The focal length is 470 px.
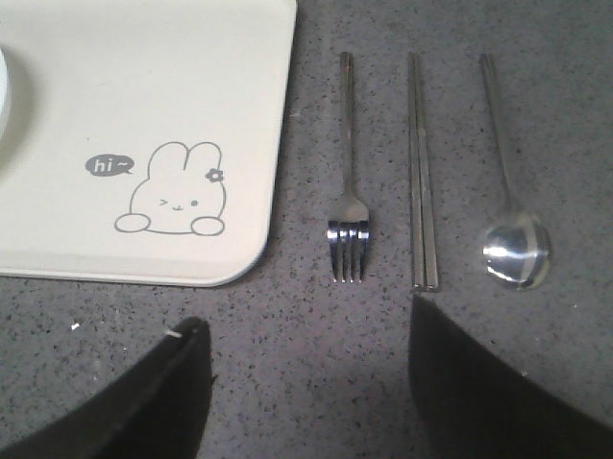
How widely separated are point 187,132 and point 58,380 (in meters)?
0.171

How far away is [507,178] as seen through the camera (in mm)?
296

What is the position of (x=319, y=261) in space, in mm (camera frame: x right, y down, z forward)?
(8, 19, 276)

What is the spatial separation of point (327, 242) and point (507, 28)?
0.760ft

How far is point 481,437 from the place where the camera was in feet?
0.255

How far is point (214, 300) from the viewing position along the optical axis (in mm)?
268

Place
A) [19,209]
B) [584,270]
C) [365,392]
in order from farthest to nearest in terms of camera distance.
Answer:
[19,209]
[584,270]
[365,392]

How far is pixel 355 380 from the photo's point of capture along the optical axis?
244mm

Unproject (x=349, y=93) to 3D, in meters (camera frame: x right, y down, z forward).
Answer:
(0.031, -0.097, 0.337)

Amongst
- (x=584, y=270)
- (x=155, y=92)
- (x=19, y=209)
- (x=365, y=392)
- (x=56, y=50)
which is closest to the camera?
(x=365, y=392)

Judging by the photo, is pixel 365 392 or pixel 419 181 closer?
pixel 365 392

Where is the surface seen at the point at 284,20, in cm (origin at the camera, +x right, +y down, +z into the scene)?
(-1.7, -16.6, 37.3)

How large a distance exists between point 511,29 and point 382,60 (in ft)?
0.343

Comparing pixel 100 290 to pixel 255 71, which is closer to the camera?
pixel 100 290

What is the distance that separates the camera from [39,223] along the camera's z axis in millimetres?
295

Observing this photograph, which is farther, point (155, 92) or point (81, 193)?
point (155, 92)

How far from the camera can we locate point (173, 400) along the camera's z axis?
8.9 centimetres

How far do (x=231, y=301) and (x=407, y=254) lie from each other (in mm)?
105

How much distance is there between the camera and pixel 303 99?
0.338 metres

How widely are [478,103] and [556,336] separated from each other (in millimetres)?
164

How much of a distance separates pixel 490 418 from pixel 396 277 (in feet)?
0.647

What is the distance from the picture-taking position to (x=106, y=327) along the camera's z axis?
0.262 metres

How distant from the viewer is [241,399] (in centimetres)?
24.2
